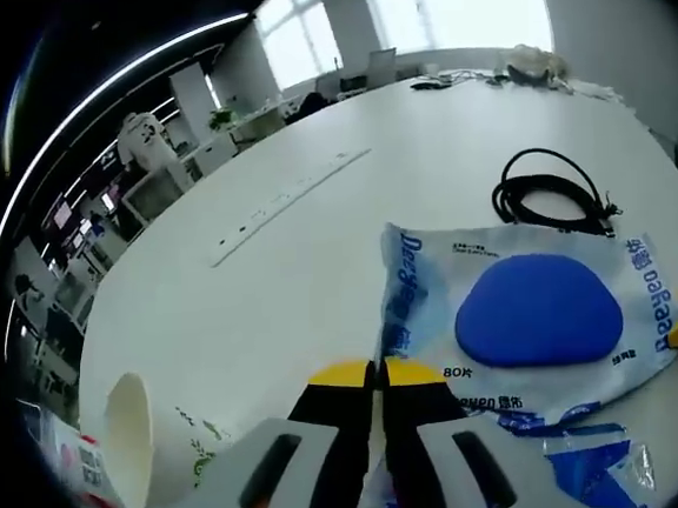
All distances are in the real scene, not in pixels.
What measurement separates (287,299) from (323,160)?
0.286m

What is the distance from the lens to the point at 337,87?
2.247m

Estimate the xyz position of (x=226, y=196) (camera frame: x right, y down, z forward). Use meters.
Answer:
(-0.231, -0.114, 0.462)

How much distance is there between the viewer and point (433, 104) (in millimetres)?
522

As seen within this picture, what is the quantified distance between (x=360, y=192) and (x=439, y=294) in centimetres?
17.6

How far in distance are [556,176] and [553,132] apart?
0.218 metres

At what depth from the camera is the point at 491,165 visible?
24.4 centimetres

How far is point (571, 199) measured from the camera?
159 millimetres

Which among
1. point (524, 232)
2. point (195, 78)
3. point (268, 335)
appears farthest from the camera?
point (195, 78)

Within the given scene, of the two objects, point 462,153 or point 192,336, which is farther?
point 462,153

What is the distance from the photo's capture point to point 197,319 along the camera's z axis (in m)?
0.223

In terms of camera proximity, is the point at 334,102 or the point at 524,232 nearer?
the point at 524,232

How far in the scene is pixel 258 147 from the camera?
73.3cm

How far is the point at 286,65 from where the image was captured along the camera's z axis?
313.9 centimetres

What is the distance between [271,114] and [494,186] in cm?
331.3

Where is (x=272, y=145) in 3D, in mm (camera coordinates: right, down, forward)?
(-202, -316, 665)

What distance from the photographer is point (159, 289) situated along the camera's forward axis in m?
0.302
